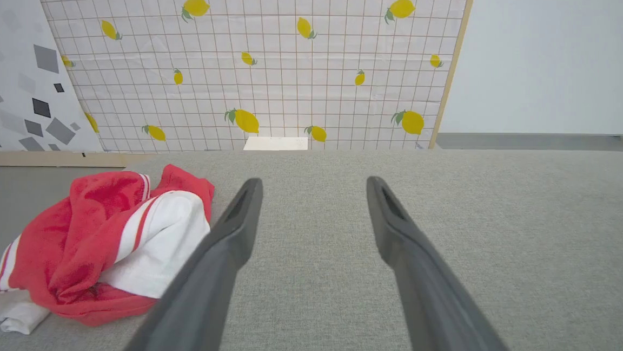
I want to know how far the garment at 100,242 is from the camera. Answer in millimeters. Format: JSON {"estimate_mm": 188}
For my depth test, please say which of the spot at 169,23 and the spot at 58,205 is the farther object. Format: JSON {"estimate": "spot at 169,23"}
Distance of the spot at 315,331 from camera < 400 millimeters? Format: JSON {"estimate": true}
Ranking the spot at 35,106 and the spot at 234,216 by distance from the camera, which comes out farther? Format: JSON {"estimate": "spot at 35,106"}
What's the camera depth reading for the spot at 579,288 in millimeters? Format: JSON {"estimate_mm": 233}
From the camera, how far is the spot at 51,342 in millimeters? Format: JSON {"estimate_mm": 189}
how far between the spot at 51,342 and the spot at 315,331
Answer in millimeters. Format: JSON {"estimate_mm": 204}
